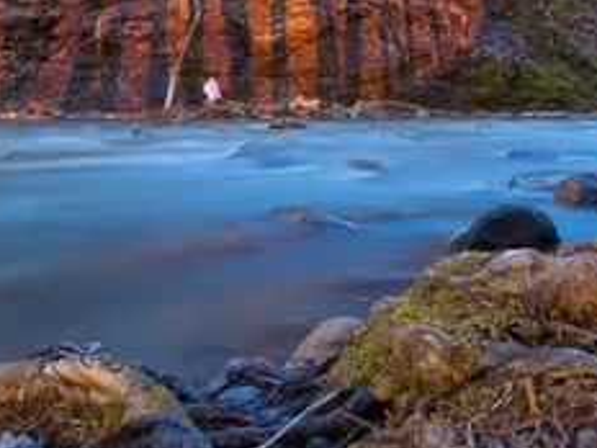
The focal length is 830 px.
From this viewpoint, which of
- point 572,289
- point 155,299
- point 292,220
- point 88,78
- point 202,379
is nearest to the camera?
point 572,289

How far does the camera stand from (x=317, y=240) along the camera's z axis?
5.05 meters

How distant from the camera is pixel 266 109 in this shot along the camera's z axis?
1351cm

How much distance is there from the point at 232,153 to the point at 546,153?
3398 millimetres

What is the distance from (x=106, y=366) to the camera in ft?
7.16

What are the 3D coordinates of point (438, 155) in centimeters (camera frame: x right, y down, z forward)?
(151, -75, 890)

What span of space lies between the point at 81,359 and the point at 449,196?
15.4ft

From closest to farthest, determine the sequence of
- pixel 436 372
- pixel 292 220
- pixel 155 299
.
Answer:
1. pixel 436 372
2. pixel 155 299
3. pixel 292 220

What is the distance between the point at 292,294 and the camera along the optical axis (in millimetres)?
3953

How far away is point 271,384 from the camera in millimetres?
2510

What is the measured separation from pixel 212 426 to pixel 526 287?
960 mm

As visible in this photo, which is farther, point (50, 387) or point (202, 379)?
point (202, 379)

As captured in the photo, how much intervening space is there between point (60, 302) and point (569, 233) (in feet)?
9.79

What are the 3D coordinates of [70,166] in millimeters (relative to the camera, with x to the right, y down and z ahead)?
(-2172, -564, 7876)

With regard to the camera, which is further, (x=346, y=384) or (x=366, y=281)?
(x=366, y=281)

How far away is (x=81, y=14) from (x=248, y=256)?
1089 centimetres

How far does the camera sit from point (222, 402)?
2.37 m

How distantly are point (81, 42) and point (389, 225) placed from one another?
10.00m

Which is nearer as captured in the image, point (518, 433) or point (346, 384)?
point (518, 433)

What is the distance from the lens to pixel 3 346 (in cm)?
330

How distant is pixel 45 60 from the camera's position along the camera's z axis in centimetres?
1362

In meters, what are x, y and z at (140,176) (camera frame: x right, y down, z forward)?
(-1.42, -0.44, 7.42)

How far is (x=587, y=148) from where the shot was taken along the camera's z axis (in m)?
9.90
